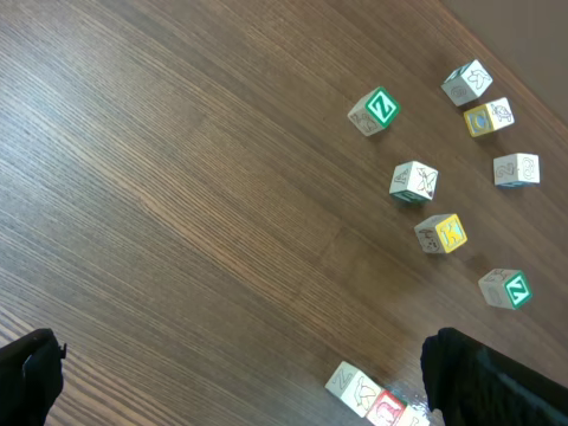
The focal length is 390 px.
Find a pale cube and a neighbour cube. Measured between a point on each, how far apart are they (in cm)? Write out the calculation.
Pale cube: at (503, 284), depth ≈ 38.3 cm
Neighbour cube: at (466, 83), depth ≈ 39.2 cm
Offset across the image ≈ 20.8 cm
Depth offset = 39.2 - 38.3 = 0.9 cm
Distance = sqrt(offset across the image^2 + depth offset^2) = sqrt(20.8^2 + 0.9^2) = 20.8 cm
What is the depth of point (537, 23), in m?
0.466
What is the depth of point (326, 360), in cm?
35.4
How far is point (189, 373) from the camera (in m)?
0.320
